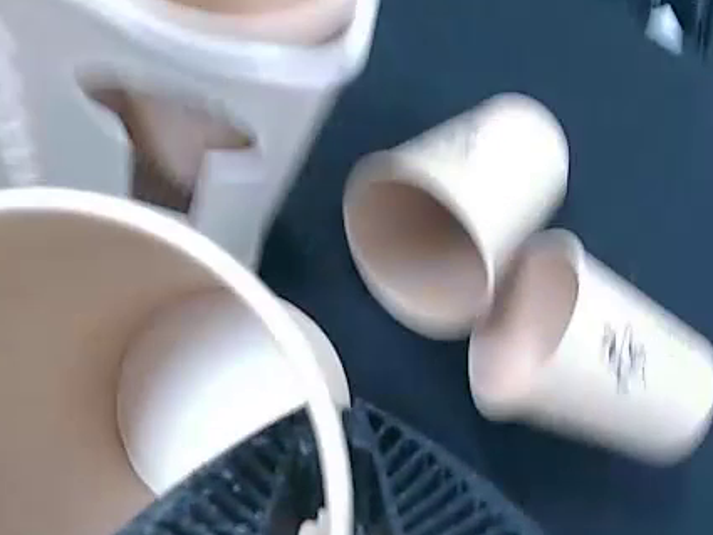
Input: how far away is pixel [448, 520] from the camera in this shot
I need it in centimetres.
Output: 10.0
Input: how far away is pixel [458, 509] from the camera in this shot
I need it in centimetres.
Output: 10.2
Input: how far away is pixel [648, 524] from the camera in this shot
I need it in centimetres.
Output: 34.2
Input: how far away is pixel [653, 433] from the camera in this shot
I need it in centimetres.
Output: 30.4
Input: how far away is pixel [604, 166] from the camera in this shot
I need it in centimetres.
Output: 41.9
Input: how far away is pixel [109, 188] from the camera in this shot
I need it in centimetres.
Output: 24.6
